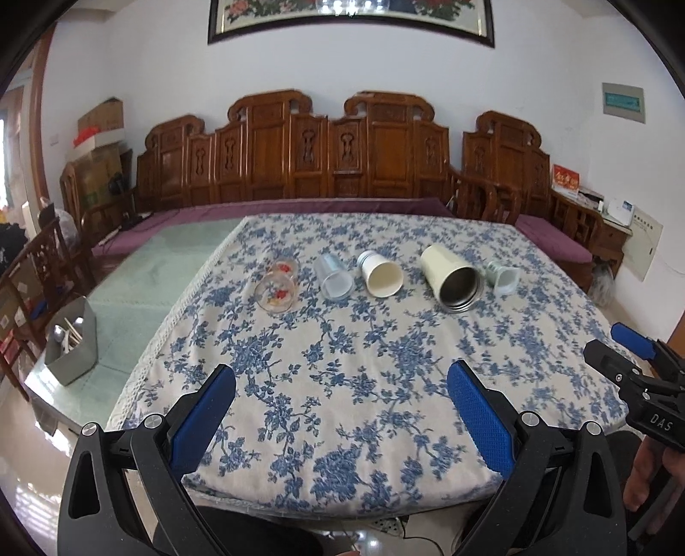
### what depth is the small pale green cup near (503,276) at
47.2cm

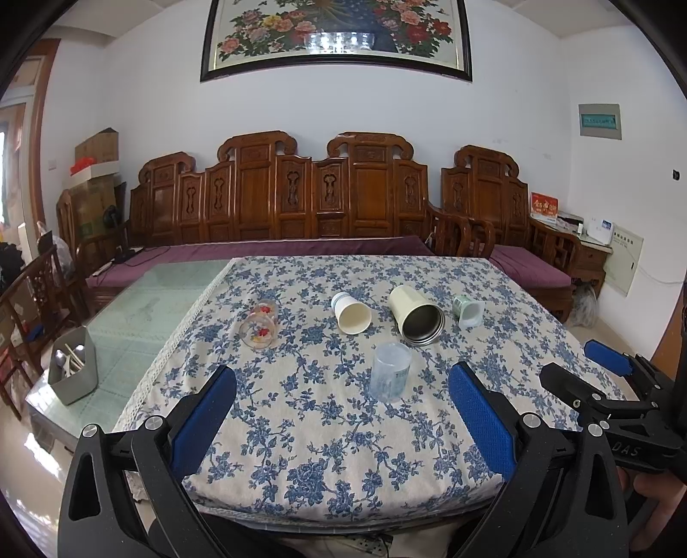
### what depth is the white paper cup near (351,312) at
52.7cm

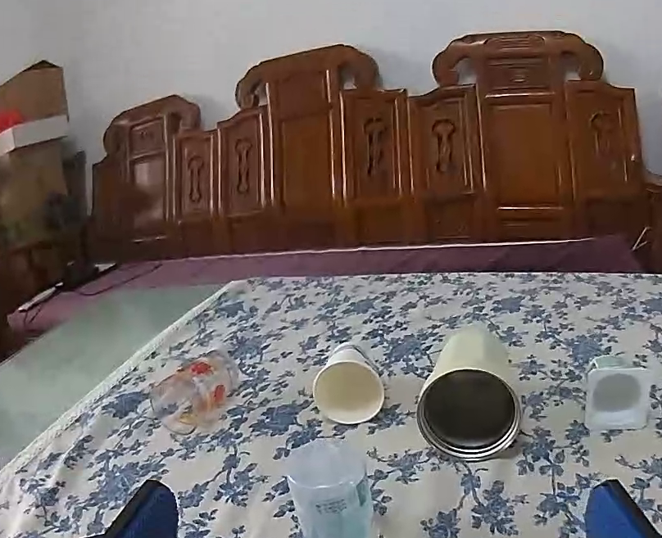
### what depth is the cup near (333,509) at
31.2cm

